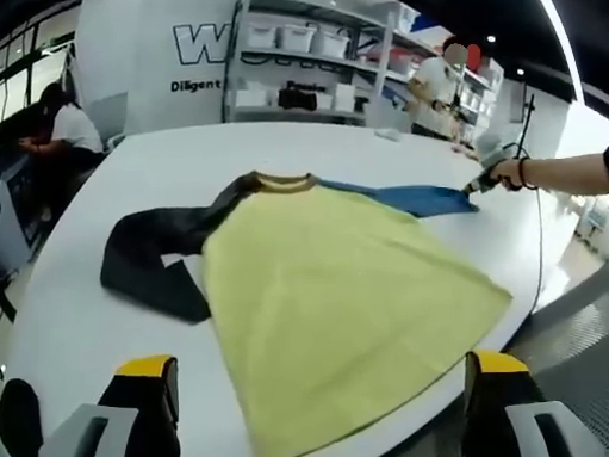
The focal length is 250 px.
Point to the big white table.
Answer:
(79, 304)

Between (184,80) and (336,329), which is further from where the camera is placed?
(184,80)

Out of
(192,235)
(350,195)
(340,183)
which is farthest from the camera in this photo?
(340,183)

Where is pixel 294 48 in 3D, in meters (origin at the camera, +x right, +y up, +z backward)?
(-0.115, 1.600, -1.833)

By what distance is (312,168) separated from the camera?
601 millimetres

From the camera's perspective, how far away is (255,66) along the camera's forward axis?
2.294 meters

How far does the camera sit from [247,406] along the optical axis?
0.154 metres

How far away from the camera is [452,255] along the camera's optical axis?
0.347 metres

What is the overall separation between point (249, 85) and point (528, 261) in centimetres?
239.7

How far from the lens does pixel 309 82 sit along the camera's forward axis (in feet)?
8.722

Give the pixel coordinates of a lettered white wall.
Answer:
(150,54)

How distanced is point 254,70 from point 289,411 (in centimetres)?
289.7

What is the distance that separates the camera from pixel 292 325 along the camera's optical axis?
0.224 metres

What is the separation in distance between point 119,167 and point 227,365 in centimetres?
63.7

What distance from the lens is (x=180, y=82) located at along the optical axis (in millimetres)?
2038

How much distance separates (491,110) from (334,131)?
15.993 feet

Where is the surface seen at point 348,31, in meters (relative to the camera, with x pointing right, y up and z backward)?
(0.490, 2.479, -2.426)

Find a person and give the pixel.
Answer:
(61, 137)

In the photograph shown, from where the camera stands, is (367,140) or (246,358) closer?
(246,358)

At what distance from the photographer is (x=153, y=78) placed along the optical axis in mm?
1857
